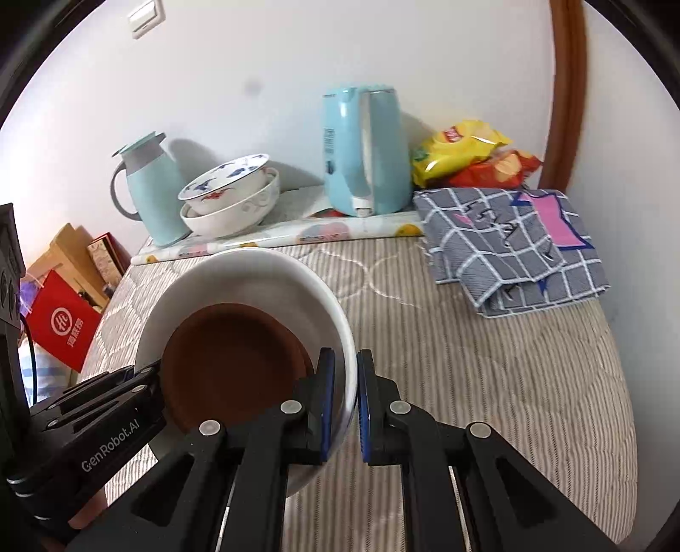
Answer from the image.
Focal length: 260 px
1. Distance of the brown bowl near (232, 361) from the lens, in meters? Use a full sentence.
The brown bowl near (232, 361) appears at a camera distance of 0.120 m.
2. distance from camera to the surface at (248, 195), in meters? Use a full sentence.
The z-distance from the camera to the surface at (248, 195) is 0.385 m.
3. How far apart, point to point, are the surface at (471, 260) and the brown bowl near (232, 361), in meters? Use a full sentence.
Measured in 3D, the distance from the surface at (471, 260) to the brown bowl near (232, 361) is 0.241 m.
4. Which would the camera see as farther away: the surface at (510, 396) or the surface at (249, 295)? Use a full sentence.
Depth comparison of the surface at (510, 396) and the surface at (249, 295): the farther is the surface at (510, 396).
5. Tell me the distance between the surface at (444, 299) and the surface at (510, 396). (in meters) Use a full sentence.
A straight line from the surface at (444, 299) to the surface at (510, 396) would be 0.138 m long.
